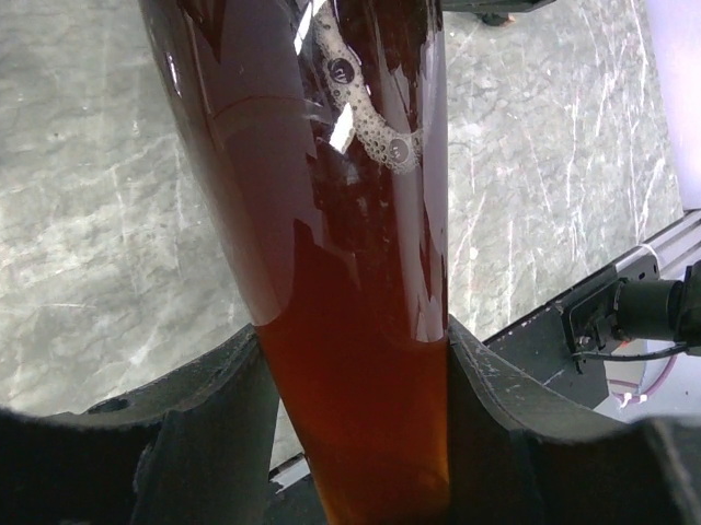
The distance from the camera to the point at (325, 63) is 8 cm.
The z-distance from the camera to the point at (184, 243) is 26 cm.
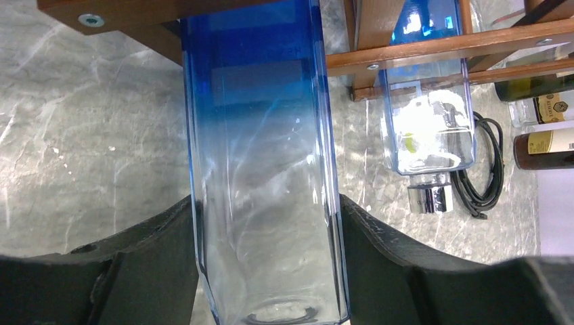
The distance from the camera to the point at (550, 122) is 54 cm.
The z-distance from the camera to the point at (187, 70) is 13 cm.
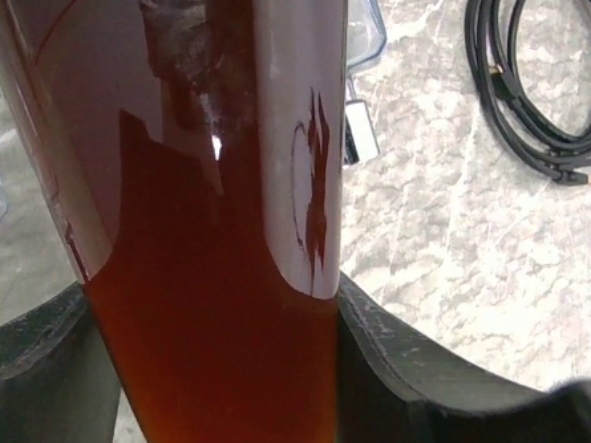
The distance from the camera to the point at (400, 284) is 33 cm.
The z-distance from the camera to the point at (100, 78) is 8 cm.
